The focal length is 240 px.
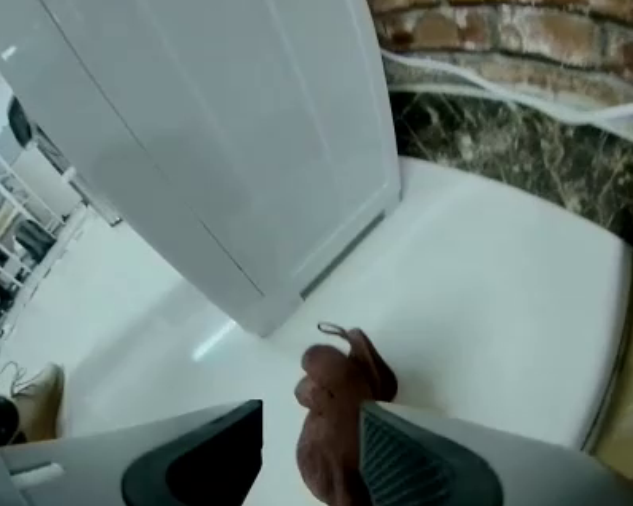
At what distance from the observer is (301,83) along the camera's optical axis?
6.97 inches

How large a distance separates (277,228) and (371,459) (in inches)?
7.52

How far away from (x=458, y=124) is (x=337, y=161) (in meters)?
0.22

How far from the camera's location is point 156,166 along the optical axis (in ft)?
0.45

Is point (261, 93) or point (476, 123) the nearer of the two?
point (261, 93)

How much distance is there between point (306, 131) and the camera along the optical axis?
200 mm

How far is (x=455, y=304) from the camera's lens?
0.723ft

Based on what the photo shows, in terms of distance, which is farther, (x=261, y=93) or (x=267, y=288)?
(x=267, y=288)

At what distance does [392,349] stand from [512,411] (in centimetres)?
12.1

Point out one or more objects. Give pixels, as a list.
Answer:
- reddish-brown cloth (336, 433)

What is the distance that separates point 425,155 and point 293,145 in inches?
11.30

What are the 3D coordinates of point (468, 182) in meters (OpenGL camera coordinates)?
(0.229, 0.112, -0.330)

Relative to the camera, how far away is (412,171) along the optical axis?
1.265ft

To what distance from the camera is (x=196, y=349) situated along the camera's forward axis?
279 millimetres

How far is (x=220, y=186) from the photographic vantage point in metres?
0.17

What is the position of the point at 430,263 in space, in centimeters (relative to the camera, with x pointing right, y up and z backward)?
(13.2, -1.0, -26.4)

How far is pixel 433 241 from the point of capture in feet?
0.93

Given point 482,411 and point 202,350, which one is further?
point 202,350
